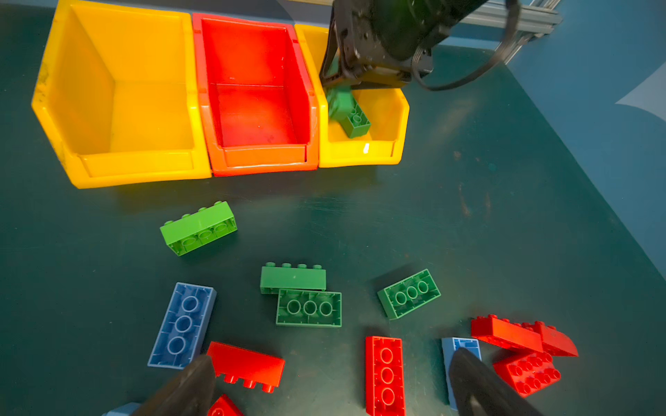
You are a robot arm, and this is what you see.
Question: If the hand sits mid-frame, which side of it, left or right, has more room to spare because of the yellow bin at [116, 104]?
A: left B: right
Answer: B: right

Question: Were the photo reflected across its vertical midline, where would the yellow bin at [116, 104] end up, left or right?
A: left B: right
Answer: B: right

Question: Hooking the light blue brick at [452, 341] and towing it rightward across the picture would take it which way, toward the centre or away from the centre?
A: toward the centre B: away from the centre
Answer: B: away from the centre

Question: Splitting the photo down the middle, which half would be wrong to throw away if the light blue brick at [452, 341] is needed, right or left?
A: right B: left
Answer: A: right

